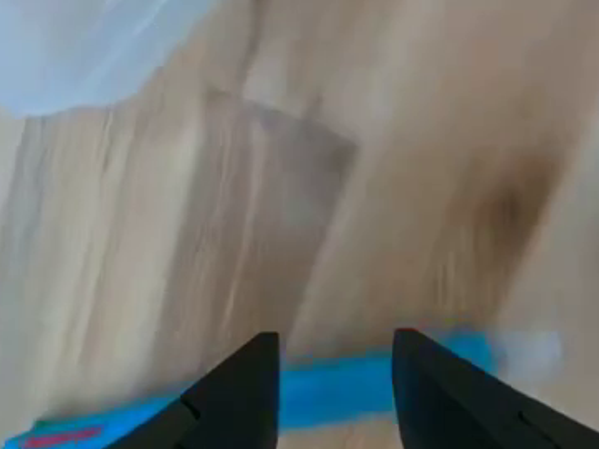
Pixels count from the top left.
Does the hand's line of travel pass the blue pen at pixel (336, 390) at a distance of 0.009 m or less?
No
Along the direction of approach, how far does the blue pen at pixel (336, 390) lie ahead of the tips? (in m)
About 0.021 m
